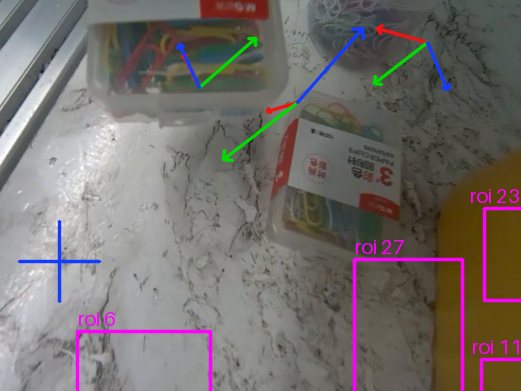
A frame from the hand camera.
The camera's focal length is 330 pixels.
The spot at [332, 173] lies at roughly 6 inches from the camera.
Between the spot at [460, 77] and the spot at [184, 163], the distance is 7 inches.
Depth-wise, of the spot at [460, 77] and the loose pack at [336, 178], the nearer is the loose pack at [336, 178].
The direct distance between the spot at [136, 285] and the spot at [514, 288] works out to 5 inches.
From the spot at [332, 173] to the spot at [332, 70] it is 3 inches.
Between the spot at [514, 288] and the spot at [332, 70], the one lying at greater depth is the spot at [332, 70].
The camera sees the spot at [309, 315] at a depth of 6 inches.
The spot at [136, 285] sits 5 inches from the camera.
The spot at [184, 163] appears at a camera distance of 6 inches.
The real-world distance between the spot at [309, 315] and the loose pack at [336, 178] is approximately 2 inches.
